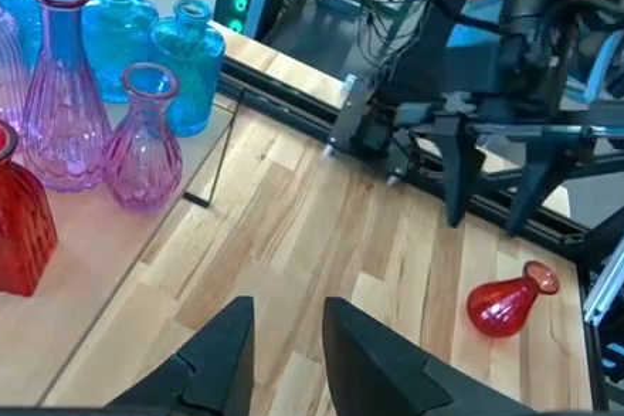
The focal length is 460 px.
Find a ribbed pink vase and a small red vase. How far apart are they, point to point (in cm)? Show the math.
Ribbed pink vase: at (143, 169), depth ≈ 32.8 cm
Small red vase: at (499, 300), depth ≈ 53.9 cm
Offset across the image ≈ 38.9 cm
Depth offset = 53.9 - 32.8 = 21.1 cm
Straight-line distance = √(offset across the image² + depth offset²) = √(38.9² + 21.1²) = 44.3 cm
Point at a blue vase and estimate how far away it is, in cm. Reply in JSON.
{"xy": [187, 43], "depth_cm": 36.6}
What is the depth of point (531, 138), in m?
0.325
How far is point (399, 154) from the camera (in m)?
0.697
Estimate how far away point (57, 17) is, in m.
0.268
